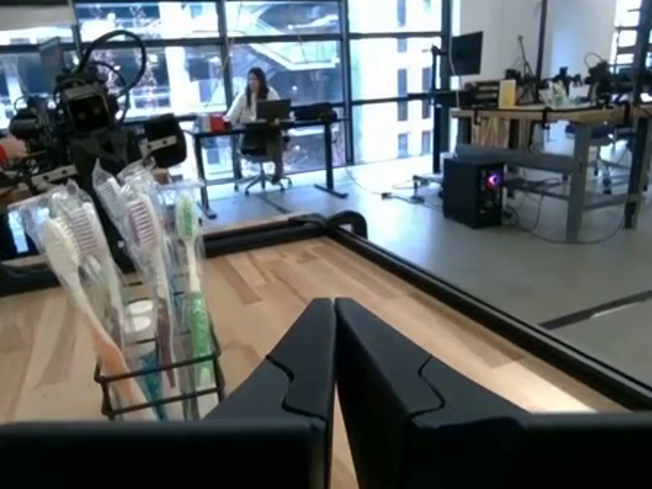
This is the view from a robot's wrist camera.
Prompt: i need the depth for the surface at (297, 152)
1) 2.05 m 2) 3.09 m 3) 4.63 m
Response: 3)

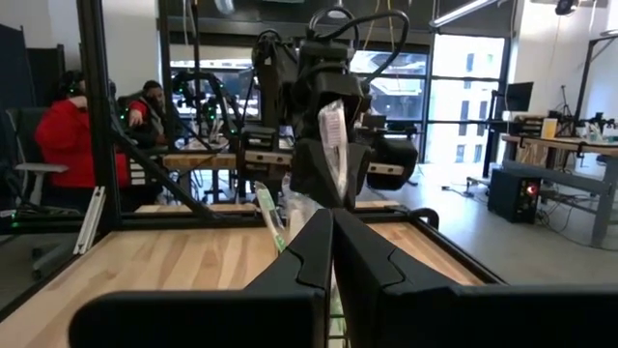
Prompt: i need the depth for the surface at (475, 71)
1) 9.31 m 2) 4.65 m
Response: 2)

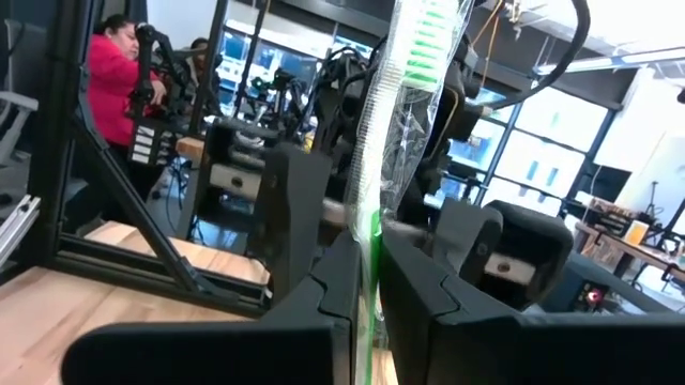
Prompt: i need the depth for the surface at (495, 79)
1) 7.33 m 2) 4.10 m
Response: 2)

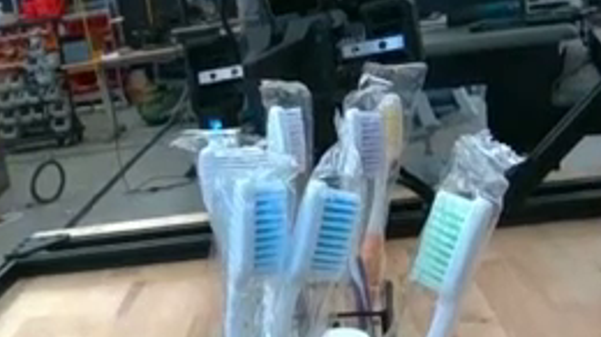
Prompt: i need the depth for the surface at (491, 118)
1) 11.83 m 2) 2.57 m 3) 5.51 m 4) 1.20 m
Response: 4)

